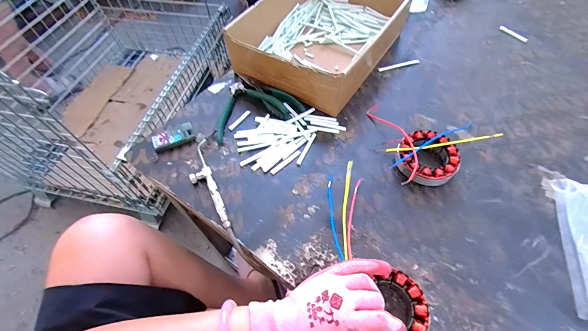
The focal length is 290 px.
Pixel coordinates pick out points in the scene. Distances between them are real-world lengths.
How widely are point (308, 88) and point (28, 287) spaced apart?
1120mm

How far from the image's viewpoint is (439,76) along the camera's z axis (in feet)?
1.851

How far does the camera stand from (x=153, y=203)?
0.937 metres

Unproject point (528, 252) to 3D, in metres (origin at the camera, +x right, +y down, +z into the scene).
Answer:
(0.301, 0.112, 0.371)

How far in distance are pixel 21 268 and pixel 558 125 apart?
1502 mm

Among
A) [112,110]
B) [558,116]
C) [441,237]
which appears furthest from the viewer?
[112,110]

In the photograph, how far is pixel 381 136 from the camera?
0.477 meters

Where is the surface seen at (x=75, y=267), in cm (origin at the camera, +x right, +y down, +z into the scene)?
(-29.1, 13.6, 38.5)

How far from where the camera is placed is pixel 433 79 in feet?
1.836

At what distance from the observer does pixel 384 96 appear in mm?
530

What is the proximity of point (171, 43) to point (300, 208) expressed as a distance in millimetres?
1303

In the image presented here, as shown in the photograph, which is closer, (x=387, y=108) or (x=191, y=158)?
(x=191, y=158)

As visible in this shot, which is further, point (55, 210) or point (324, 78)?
point (55, 210)

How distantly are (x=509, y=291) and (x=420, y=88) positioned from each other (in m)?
0.358

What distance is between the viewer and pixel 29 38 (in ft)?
3.742

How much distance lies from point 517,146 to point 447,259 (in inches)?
9.63

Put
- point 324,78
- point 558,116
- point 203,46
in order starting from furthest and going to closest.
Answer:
point 203,46 → point 558,116 → point 324,78

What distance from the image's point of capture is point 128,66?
136.4cm

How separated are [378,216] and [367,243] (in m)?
0.044

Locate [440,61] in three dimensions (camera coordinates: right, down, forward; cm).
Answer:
(30.1, -21.4, 59.2)

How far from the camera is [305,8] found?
0.652 meters

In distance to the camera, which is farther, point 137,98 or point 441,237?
point 137,98

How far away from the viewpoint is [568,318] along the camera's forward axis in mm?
325
